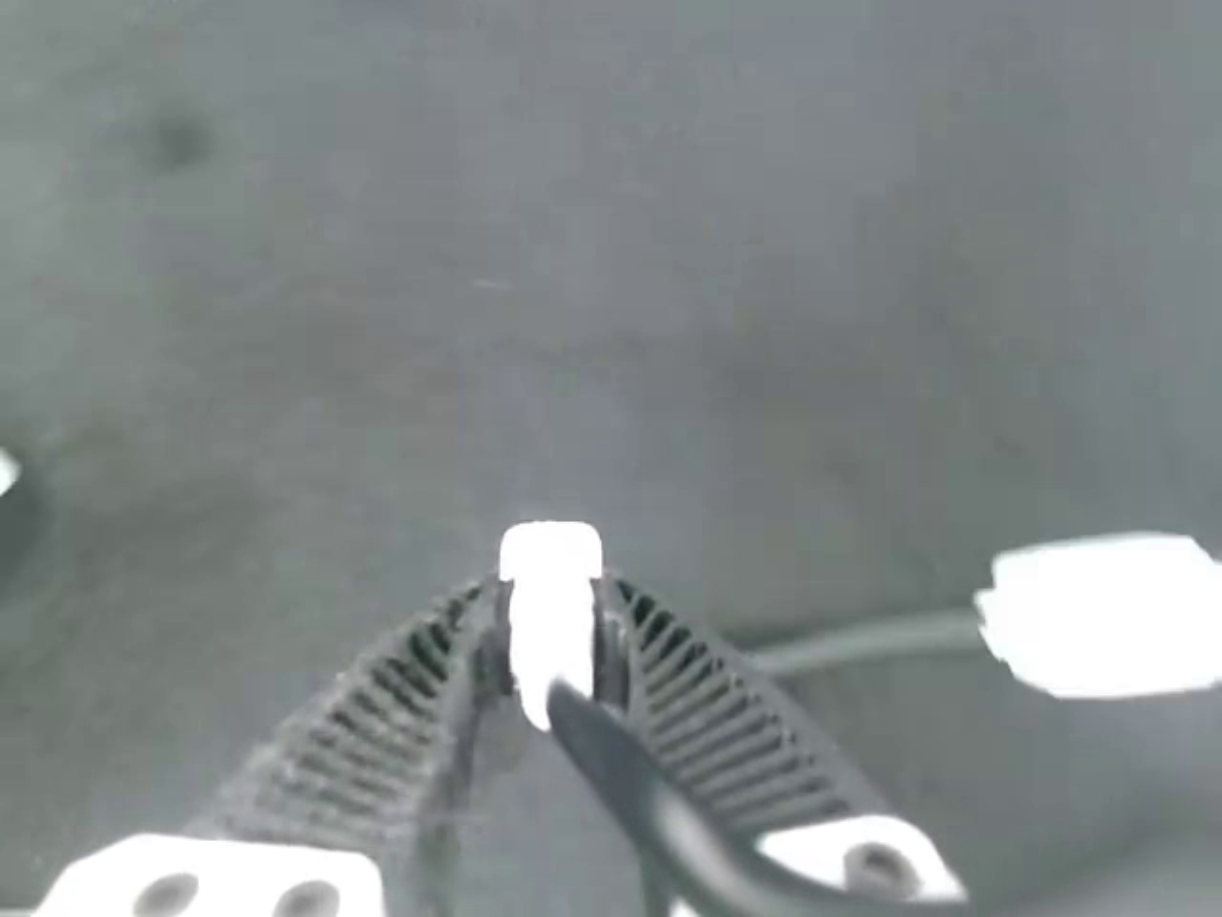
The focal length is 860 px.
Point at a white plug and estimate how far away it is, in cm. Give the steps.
Position in the image: (548, 558)
Edges: (510, 626), (592, 626)
Span in pixels = 592 - 510 = 82 px
Real span ≈ 1.1 cm
Distance from the camera = focal length * real span / span in pixels = 860 * 1.1 / 82 = 11.5 cm
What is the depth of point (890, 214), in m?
0.22
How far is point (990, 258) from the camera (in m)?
0.22
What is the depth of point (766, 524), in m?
0.22
